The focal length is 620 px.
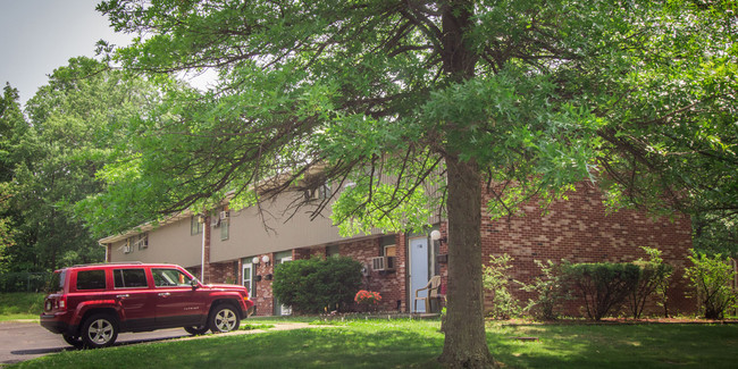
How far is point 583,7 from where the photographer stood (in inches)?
302

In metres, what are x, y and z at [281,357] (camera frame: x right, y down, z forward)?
(-1.39, 2.73, 9.89)

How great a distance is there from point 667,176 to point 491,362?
3.42 metres

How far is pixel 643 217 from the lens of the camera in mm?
17344

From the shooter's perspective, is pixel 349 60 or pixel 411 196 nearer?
pixel 349 60

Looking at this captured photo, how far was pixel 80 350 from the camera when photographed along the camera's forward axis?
1207 cm

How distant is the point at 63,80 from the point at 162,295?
5898 mm

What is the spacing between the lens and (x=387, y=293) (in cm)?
1981

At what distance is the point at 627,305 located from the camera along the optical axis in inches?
612

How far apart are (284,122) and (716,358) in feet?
23.3

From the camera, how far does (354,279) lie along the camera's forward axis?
20.4 m

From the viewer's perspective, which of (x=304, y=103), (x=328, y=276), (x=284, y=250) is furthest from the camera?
(x=284, y=250)

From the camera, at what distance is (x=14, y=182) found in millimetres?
42312

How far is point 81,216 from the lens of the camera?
8.31 m

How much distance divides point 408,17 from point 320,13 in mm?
1436

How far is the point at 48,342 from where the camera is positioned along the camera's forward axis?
14906mm

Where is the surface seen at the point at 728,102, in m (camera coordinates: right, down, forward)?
(4.31, -0.98, 7.49)

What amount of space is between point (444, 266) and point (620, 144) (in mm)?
8238

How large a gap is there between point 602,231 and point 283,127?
36.7ft

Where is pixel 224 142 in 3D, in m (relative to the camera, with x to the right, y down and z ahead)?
(-1.97, -0.57, 8.50)

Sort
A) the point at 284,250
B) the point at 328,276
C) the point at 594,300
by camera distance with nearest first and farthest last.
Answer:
the point at 594,300
the point at 328,276
the point at 284,250

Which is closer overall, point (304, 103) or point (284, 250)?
point (304, 103)

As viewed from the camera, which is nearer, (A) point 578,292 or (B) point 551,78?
(B) point 551,78
